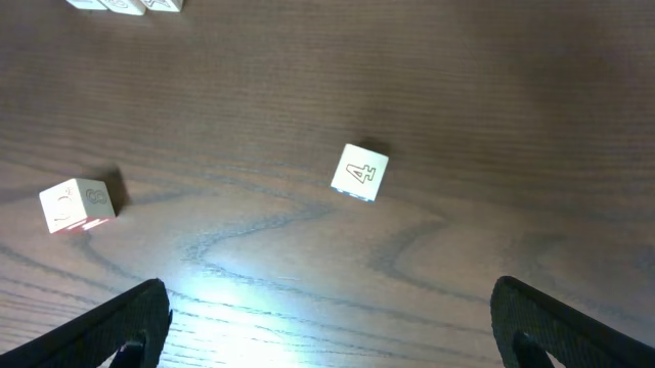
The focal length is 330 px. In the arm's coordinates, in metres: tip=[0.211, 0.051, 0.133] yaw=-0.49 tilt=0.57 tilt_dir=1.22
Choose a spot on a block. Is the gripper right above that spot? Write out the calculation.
Block: at (76, 203)
Spot straight below the gripper: (342, 259)
Offset right in the image ≈ -0.185 m
Offset up in the image ≈ 0.036 m
Image right, in the arm's axes = (cos(yaw), sin(yaw)) = (cos(-0.49), sin(-0.49)) = (0.882, -0.471)
Image up, in the arm's axes = (-sin(yaw), cos(yaw)) = (0.471, 0.882)
Move = offset right × image right + offset up × image up = -0.185 × (0.882, -0.471) + 0.036 × (0.471, 0.882) = (-0.146, 0.119) m
Goal = tip + move = (0.211, 0.051) + (-0.146, 0.119) = (0.065, 0.170) m
Distance to move = √((-0.146)² + 0.119²) = 0.188 m
Lined up (within 0.02 m)? 0.188 ≥ 0.02, so no
